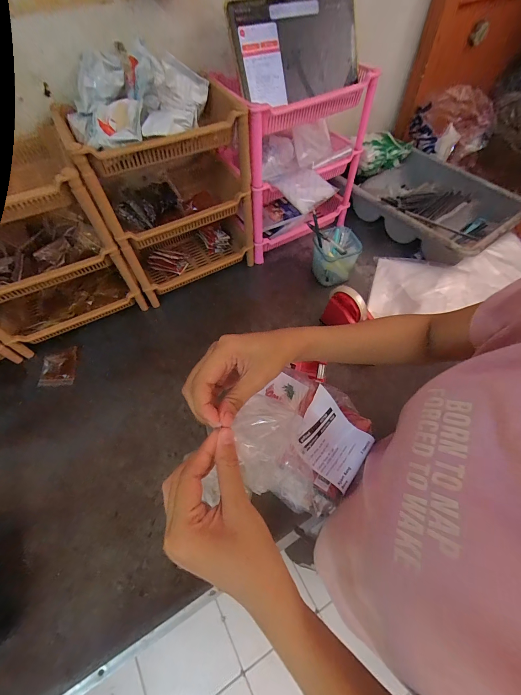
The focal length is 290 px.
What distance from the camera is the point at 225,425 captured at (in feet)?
0.760

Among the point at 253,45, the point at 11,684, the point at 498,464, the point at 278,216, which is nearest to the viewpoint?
the point at 498,464

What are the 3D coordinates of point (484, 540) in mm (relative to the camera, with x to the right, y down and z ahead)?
(128, 110, 166)

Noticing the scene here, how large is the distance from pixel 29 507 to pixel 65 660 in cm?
22.2

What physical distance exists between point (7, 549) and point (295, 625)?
50.2 centimetres

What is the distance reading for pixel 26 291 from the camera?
0.544m

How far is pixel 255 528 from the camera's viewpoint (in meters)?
0.200

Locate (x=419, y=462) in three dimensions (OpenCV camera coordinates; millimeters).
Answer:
(123, 89, 225)

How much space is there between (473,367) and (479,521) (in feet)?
0.401

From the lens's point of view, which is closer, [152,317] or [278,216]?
[152,317]

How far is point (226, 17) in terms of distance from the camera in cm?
50.2

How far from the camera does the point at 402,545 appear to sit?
0.200 metres

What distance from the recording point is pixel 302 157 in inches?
28.26

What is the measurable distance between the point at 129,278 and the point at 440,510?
64.5cm

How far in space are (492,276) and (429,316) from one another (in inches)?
20.11

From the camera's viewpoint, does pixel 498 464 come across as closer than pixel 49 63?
Yes

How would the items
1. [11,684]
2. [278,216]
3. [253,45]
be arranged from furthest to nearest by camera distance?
[278,216] > [253,45] > [11,684]

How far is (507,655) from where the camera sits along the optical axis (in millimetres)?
136

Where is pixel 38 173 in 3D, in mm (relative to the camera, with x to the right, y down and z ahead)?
(-368, -288, 481)

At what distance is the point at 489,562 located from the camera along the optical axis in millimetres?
159

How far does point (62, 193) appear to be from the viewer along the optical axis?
0.444 meters

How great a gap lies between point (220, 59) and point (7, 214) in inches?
18.38

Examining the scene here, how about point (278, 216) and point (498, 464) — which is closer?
point (498, 464)
